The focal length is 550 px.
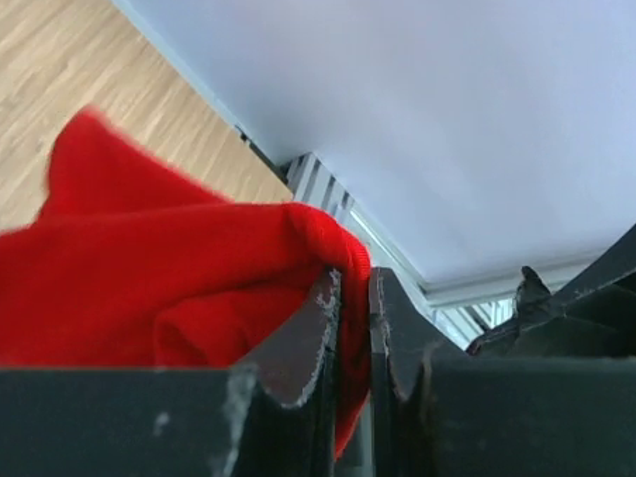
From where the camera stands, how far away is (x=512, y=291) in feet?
2.38

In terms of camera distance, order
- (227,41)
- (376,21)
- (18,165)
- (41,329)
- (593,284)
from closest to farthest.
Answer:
(41,329) < (593,284) < (18,165) < (376,21) < (227,41)

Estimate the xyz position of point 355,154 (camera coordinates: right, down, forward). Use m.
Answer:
(0.043, -0.097, 0.629)

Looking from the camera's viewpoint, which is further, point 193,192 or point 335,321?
point 193,192

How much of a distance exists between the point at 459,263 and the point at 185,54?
44.3cm

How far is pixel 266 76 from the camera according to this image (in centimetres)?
56.0

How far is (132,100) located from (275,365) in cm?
42.6

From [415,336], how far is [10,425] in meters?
0.07

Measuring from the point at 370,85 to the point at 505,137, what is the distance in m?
0.15

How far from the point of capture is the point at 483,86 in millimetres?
520

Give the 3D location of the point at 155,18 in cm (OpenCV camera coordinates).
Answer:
(-15.1, -20.5, 51.8)

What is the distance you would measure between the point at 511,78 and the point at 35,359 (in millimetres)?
470

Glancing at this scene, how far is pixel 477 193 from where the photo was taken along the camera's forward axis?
64.2cm

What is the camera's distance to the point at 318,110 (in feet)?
1.92

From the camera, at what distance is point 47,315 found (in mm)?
168

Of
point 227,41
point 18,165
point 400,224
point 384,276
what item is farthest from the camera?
point 400,224

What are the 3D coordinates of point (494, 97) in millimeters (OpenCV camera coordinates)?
(176, -140, 529)

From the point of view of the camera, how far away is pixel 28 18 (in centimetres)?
40.4

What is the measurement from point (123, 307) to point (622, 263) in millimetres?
175

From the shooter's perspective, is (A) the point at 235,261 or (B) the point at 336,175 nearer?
(A) the point at 235,261

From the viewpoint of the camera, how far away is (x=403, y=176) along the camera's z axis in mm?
642

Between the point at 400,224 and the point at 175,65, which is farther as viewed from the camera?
the point at 400,224

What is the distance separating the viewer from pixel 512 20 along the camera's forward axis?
0.46 m
